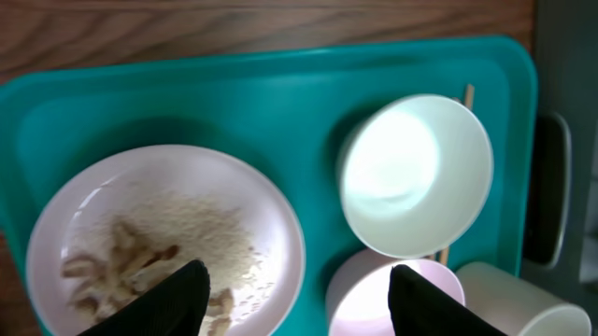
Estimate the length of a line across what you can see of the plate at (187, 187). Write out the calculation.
True size ≈ 17.9 cm
Edge pixels: (30, 240), (303, 240)
Size in the image = 303 − 30 = 273 px
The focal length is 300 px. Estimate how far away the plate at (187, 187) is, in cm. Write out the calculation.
Distance from the camera = focal length × true size / size in the image = 300 × 17.9 / 273 = 19.7 cm
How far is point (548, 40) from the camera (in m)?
0.256
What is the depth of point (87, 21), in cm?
19.1
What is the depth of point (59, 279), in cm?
21.2
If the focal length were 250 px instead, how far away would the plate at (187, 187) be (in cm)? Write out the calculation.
Distance from the camera = focal length × true size / size in the image = 250 × 17.9 / 273 = 16.4 cm
